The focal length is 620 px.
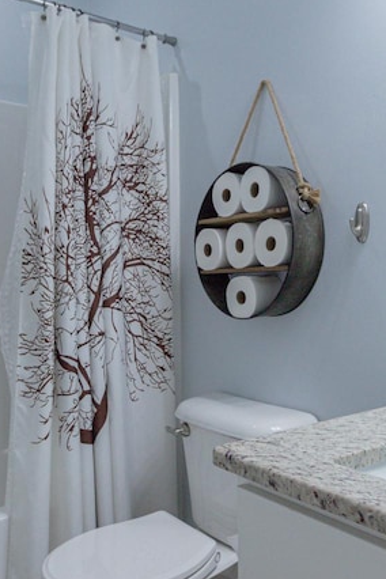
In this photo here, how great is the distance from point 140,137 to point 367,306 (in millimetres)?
968

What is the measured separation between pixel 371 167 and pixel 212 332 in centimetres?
80

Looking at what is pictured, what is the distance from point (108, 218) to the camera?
6.37 feet

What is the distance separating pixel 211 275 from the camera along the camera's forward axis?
6.04 ft

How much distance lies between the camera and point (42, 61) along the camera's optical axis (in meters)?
1.88

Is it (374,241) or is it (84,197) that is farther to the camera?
(84,197)

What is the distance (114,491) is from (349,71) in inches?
55.6

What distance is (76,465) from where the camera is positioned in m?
1.88

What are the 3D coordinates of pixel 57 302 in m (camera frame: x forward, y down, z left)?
(1.84, 0.04, 0.39)

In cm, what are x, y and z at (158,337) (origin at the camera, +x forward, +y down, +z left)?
(207, 16, 11)

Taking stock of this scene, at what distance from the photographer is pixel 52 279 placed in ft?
5.98

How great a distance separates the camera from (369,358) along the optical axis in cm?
150

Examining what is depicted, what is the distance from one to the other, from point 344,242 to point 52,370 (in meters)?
0.92

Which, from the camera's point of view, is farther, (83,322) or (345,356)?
(83,322)

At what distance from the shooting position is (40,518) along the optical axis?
5.99 feet

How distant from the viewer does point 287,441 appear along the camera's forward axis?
110cm

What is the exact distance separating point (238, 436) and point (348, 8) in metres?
1.13

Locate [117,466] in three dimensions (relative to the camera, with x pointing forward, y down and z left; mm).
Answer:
(1960, 554, 233)

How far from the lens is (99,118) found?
75.7 inches

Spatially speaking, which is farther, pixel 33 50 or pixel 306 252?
pixel 33 50

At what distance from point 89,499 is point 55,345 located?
0.49m
